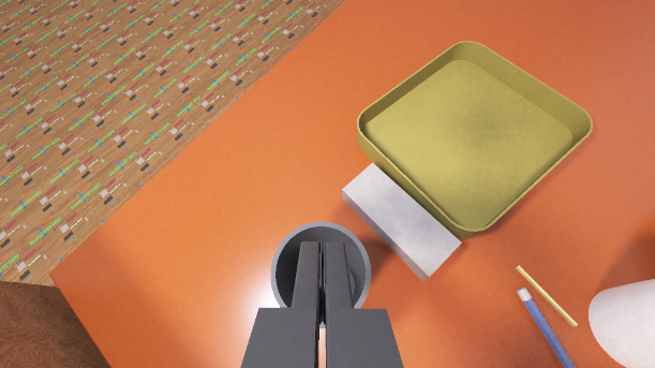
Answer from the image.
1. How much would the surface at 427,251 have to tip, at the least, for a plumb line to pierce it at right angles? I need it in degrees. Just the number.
0
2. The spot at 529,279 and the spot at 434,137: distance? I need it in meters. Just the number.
0.197
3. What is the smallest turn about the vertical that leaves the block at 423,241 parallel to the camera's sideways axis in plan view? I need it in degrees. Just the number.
48
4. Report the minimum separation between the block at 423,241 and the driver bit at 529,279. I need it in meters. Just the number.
0.067
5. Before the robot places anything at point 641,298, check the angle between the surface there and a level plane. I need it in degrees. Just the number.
88
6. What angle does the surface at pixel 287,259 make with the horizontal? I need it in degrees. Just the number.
87
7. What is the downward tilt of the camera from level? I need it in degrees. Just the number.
67
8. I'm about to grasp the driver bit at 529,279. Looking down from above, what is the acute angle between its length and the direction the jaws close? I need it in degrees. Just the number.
54
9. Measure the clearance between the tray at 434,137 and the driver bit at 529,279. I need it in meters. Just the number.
0.049
